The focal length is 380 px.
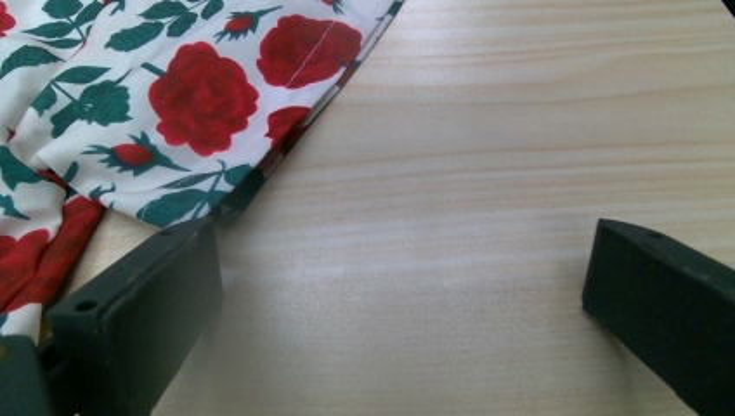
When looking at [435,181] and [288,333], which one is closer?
[288,333]

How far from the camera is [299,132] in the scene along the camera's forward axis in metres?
0.119

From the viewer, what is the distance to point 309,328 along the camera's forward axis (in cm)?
9.4

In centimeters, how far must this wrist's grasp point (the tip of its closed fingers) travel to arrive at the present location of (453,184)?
2.2

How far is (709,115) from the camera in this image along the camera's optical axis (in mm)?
125

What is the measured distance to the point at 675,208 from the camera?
10.9 cm

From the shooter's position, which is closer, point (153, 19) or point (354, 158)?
point (354, 158)

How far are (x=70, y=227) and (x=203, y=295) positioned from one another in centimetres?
5.7

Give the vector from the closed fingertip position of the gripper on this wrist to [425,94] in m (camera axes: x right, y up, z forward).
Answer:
(0.011, 0.045, 0.016)

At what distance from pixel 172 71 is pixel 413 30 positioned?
8.6 centimetres

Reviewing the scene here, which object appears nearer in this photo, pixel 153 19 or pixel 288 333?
pixel 288 333

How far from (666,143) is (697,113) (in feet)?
0.062

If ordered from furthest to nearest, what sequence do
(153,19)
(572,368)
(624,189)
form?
(153,19) > (624,189) > (572,368)

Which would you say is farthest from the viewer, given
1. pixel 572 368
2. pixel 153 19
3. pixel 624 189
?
pixel 153 19

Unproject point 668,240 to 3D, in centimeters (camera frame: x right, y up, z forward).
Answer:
(5.9, -0.6, 7.3)

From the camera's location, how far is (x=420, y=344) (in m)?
0.092

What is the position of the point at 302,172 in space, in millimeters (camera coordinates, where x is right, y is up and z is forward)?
(-19, 11, 114)

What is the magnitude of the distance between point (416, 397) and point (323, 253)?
0.138ft

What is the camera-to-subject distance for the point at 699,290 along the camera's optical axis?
2.38 inches

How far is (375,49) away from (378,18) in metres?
0.016

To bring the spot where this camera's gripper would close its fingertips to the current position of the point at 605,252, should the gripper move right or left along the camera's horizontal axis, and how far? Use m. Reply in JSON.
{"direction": "right", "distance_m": 0.041}

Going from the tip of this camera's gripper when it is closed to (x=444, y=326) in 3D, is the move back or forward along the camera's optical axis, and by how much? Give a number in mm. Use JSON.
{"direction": "back", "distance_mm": 19}

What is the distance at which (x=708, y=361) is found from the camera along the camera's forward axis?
2.36 inches

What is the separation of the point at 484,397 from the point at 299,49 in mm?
118

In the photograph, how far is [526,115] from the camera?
125mm

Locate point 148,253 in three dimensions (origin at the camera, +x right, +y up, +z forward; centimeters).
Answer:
(-3.9, -0.8, 6.6)

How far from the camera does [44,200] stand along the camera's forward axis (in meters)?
0.105
